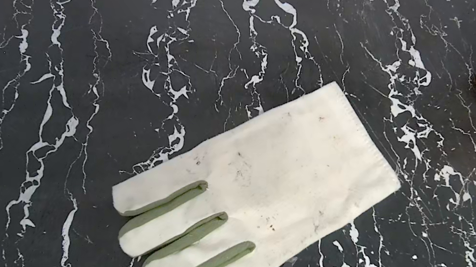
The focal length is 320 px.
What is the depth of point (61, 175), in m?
0.310
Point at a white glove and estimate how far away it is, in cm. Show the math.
Pixel: (277, 182)
Edges: (152, 251), (372, 142)
Size in the image = sqrt((372 - 152)^2 + (251 - 142)^2) = 246 px
True size ≈ 23.6 cm
Distance from the camera = focal length * true size / size in the image = 320 * 23.6 / 246 = 30.7 cm
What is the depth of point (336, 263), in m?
0.303
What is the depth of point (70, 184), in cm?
30.8
